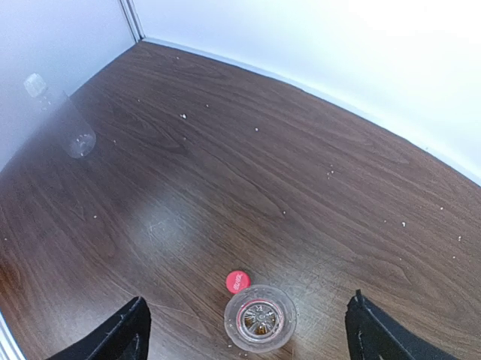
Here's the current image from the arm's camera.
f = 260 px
(1) Is the red cap at (237, 280)'s center x pixel coordinate less than the shorter bottle at (72, 133)'s? Answer in JSON.
Solution: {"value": "no"}
(2) Which direction, left or right, should a viewer glance to move from the red cap at (237, 280) over to the shorter bottle at (72, 133) in this picture? Answer in JSON.
Solution: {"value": "left"}
(3) If I push the white cap at (35, 86) from its right side, will it move away from the centre or toward the centre of the photo? Answer in JSON.
Solution: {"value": "away from the centre"}
(4) Viewing this photo on a small screen that starts at the top and scrolls down, which of the shorter bottle at (72, 133) or the red cap at (237, 280) comes into view last? Answer in JSON.
Solution: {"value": "the red cap"}
